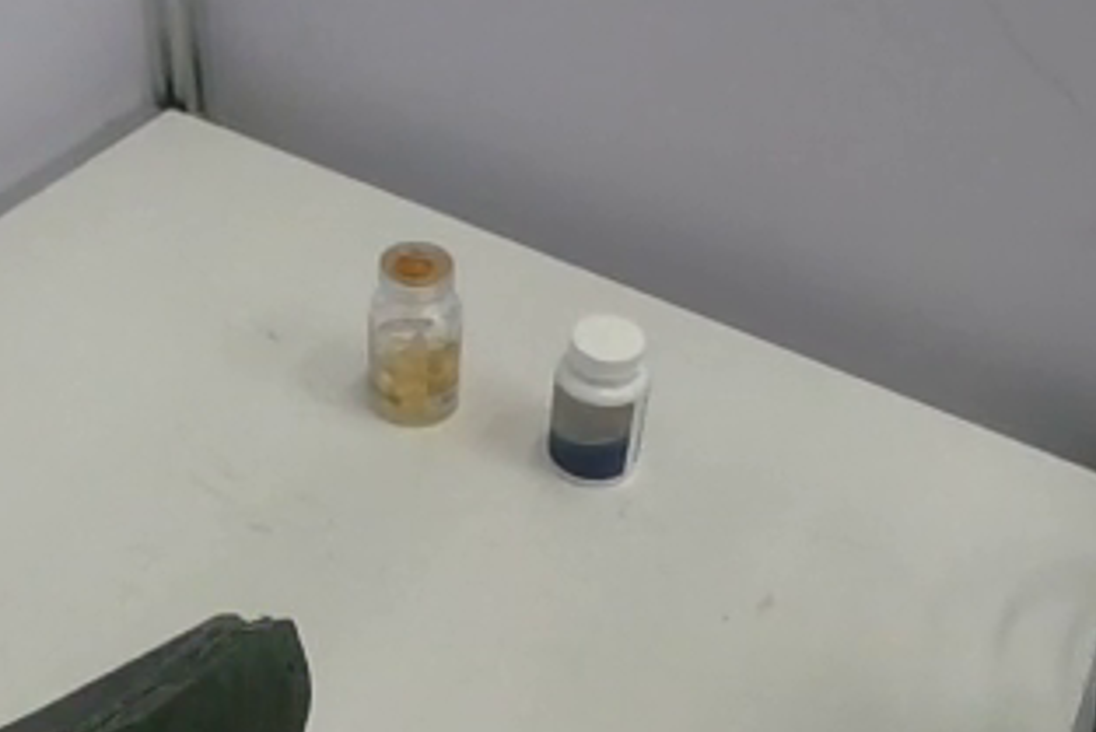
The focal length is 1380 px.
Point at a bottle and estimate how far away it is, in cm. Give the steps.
Location: (414, 306)
Edge pixels: (414, 243), (414, 425)
Size in the image = 425 - 243 = 182 px
Physical size ≈ 10.2 cm
Depth = focal length × physical size / size in the image = 1380 × 10.2 / 182 = 77.3 cm
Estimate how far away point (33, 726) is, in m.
0.11
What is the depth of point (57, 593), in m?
0.65
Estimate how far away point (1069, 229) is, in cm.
80.1
